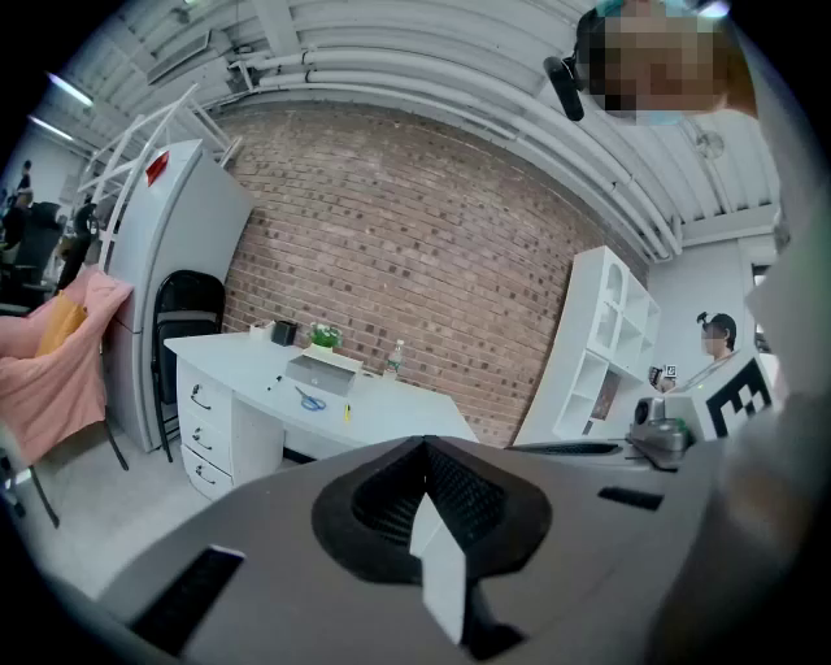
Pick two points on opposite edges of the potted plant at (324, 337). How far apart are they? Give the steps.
Real size ≈ 16.8 cm
Edges: (309, 335), (341, 341)
Size in the image = √((341 - 309)² + (341 - 335)²) = 33 px
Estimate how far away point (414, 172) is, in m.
1.011
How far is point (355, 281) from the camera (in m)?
1.031
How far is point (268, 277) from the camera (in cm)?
96.5
